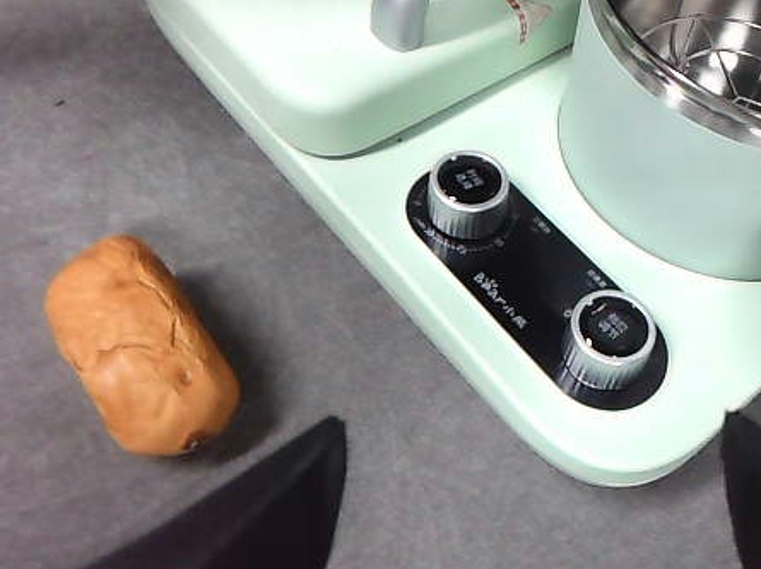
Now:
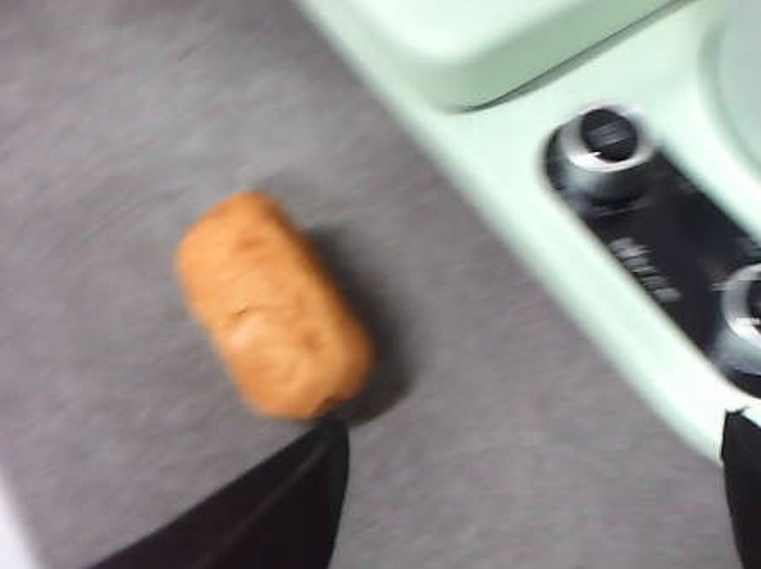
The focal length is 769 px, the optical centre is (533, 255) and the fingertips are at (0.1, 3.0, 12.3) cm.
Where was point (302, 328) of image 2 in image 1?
[172, 365]
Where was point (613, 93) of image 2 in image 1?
[476, 143]
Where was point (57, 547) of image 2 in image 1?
out of view
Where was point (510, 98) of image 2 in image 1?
[382, 146]
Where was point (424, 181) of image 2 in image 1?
[299, 226]
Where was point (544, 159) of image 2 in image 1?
[413, 202]
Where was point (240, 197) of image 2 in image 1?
[112, 240]
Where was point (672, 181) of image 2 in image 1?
[526, 222]
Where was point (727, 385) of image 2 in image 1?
[571, 401]
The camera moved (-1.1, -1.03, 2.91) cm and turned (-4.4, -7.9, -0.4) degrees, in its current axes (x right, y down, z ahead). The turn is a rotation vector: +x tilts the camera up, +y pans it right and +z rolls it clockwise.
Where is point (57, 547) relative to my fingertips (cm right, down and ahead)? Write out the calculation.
In image 1: out of view, so can't triangulate
Estimated depth: about 27.7 cm
Right of the camera = (x - centre x) * depth / focal length = (57 - 533) * 27.7 / 769 = -17.1 cm
Down from the camera = (y - centre y) * depth / focal length = (547 - 255) * 27.7 / 769 = 10.5 cm
Offset = (right, down, depth) - fingertips = (-17.1, 10.5, 27.7) - (0.1, 3.0, 12.3) = (-17.2, 7.5, 15.4) cm
Between the fingers? no
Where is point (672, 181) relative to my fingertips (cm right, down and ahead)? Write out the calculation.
In image 1: (526, 222)
Lens distortion: small
Corrected for the turn = (526, 222) rotated by (4.4, 7.9, 0.4) degrees = (633, 162)
Disparity in x = 633 - 672 = -39 px
Pixels from centre = 633 - 533 = 100 px
Depth = (focal length * move right - pixels from centre * move ahead) / disparity = (769 * (-1.1) - 100 * 2.91) / (-39) = (-845.9 - 291) / (-39) = -1136.9 / (-39) = 29.2 cm
Right of the camera = (x - centre x) * depth / focal length = (672 - 533) * 29.2 / 769 = 5.3 cm
Down from the camera = (y - centre y) * depth / focal length = (181 - 255) * 29.2 / 769 = -2.8 cm
Offset = (right, down, depth) - fingertips = (5.3, -2.8, 29.2) - (0.1, 3.0, 12.3) = (5.2, -5.8, 16.9) cm
Between the fingers? no
